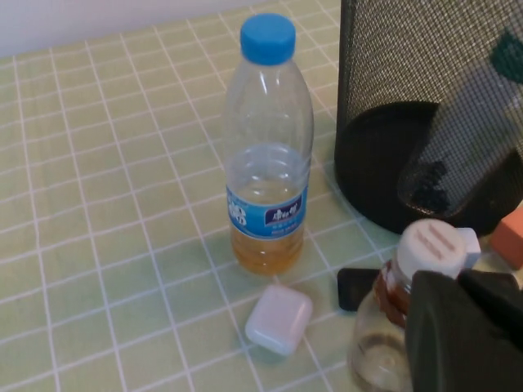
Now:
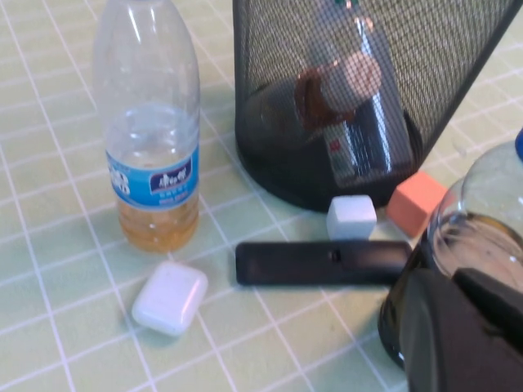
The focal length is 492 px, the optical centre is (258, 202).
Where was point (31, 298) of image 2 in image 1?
[157, 312]
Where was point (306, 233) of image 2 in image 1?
hidden
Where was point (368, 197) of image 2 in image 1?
[471, 229]
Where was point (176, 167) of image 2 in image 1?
[288, 204]
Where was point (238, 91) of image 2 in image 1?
[339, 122]
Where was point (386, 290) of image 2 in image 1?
hidden
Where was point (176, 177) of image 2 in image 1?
[288, 212]
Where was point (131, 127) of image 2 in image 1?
[251, 169]
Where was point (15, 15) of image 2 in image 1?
[136, 52]
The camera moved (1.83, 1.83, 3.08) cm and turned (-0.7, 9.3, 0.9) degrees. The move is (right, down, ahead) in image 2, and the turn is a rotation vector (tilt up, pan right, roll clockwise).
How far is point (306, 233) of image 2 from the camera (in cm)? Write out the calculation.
In image 1: hidden, so can't triangulate
Estimated depth ≈ 42.7 cm
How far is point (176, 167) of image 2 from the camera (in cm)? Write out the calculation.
In image 1: (288, 204)
Lens distortion: small
Without the rotation = (288, 204) rotated by (0.7, -9.3, -0.9) degrees = (208, 198)
Disparity in x = 208 - 176 = 32 px
Pixels from centre = 208 - 258 = -50 px
Depth = (focal length * move right - pixels from centre * move ahead) / disparity = (492 * 1.83 - (-50) * 3.08) / 32 = (900.36 - (-154)) / 32 = 1054.36 / 32 = 32.9 cm
